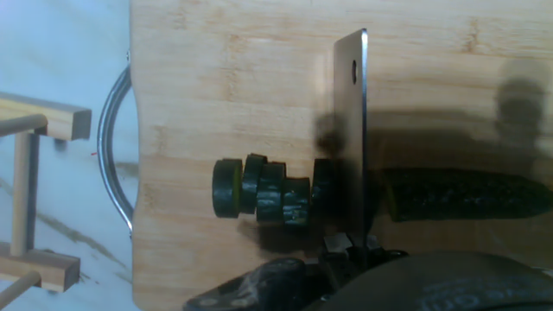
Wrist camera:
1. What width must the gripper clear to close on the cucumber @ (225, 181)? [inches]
0.7 inches
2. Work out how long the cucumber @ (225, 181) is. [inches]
1.4 inches
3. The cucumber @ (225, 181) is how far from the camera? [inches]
8.9 inches
